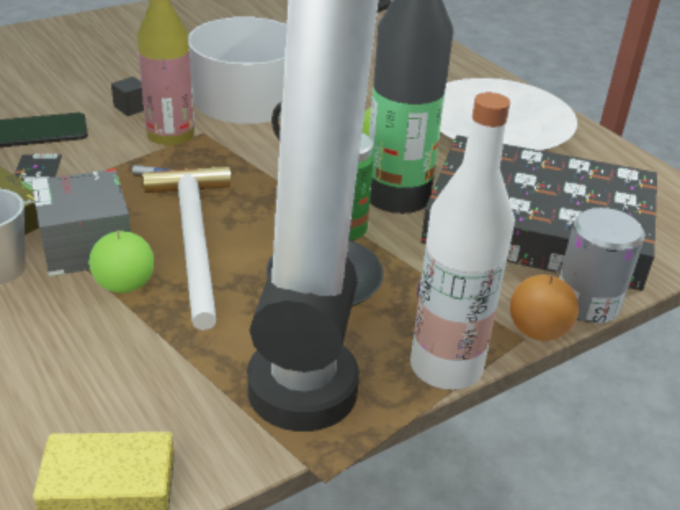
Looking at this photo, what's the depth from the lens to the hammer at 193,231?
1.029 metres
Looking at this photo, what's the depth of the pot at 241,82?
1.255 metres
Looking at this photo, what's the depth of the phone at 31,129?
1.235 metres
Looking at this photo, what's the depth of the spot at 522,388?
1.827 metres
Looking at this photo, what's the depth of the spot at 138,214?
1.095 metres
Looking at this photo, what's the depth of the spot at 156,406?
0.841 metres
